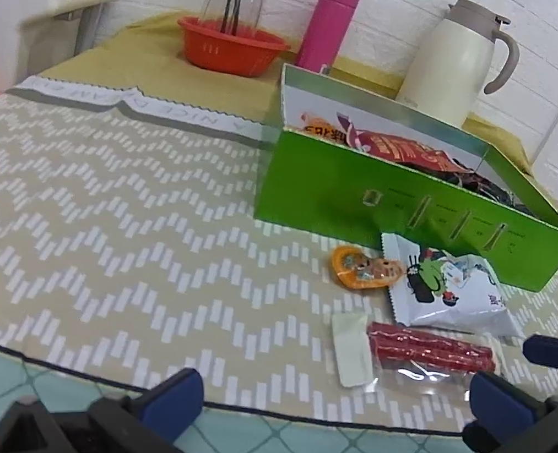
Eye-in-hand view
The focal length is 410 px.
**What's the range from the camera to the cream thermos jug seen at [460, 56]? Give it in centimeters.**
Roughly 60.2 centimeters from the viewpoint.

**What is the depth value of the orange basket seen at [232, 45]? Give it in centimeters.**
Roughly 55.2 centimeters from the viewpoint.

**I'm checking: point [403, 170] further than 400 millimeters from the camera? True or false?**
False

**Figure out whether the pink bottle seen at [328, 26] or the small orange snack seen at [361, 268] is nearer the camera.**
The small orange snack.

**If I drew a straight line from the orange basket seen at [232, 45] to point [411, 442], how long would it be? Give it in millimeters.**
~545 millimeters

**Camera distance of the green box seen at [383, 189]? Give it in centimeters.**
27.3 centimeters from the camera.

